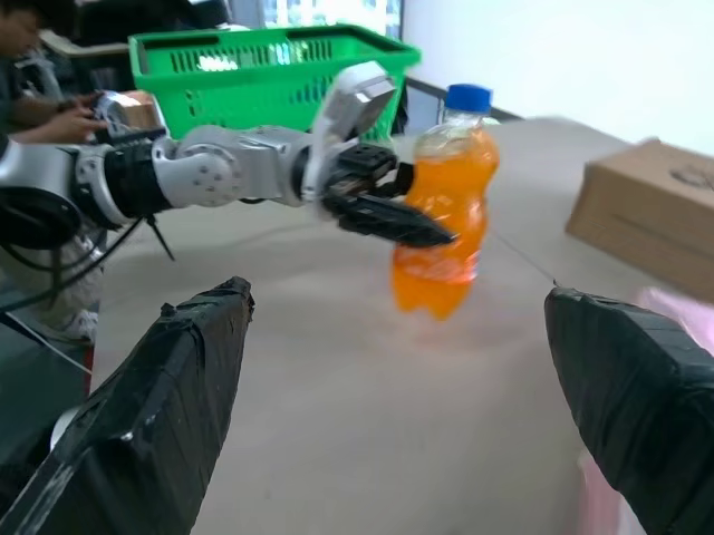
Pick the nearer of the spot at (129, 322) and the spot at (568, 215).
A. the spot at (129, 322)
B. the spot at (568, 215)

A

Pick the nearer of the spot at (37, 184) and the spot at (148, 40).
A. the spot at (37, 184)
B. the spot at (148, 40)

A

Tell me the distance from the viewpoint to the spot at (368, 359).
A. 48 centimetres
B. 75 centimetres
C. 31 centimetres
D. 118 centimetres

C

